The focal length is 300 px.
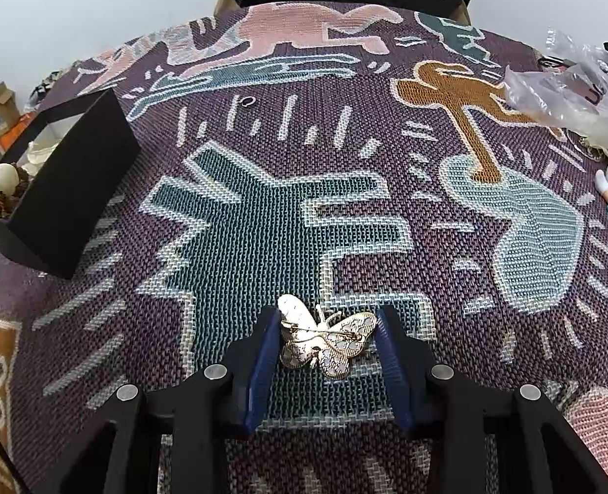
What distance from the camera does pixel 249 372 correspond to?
8.2cm

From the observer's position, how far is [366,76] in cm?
23.5

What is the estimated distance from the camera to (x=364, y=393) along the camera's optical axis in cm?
10.8

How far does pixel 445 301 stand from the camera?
12.7cm

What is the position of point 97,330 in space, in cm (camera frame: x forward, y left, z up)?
(12.9, 11.0, -4.4)

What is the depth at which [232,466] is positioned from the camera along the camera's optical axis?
9.5cm

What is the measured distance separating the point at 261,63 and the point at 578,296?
33.5 centimetres

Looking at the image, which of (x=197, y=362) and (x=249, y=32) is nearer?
(x=197, y=362)

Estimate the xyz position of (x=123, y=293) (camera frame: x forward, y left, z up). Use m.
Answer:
(0.140, 0.096, -0.025)

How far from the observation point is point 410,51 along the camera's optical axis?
0.278m

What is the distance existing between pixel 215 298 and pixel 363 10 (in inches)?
15.13

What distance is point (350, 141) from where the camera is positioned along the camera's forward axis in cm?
19.0

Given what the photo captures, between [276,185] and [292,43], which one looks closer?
[276,185]

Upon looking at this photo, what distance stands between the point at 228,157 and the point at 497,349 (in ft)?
0.620

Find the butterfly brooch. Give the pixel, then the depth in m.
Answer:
(325, 342), 0.117 m

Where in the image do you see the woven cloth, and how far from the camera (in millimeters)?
[272, 214], 160 millimeters

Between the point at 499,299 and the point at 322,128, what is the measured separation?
15.5cm

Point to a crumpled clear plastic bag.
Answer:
(606, 96)

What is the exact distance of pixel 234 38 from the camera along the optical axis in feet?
1.040

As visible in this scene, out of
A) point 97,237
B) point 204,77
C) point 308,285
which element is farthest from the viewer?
point 204,77
